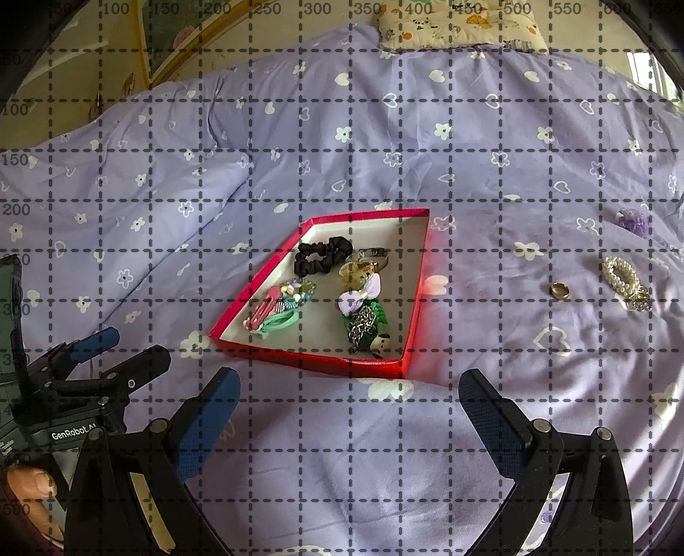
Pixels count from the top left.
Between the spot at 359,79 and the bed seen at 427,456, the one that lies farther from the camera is the spot at 359,79.
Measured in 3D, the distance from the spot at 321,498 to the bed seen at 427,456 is 6 cm.
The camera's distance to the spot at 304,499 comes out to 11 cm.
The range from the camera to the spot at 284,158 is 66 cm.
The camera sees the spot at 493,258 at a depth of 28 cm.
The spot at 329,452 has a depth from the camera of 13 cm.
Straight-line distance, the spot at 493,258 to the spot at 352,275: 17 cm.
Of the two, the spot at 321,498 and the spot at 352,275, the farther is the spot at 352,275.
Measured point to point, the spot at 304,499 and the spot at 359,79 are 73 cm apart.
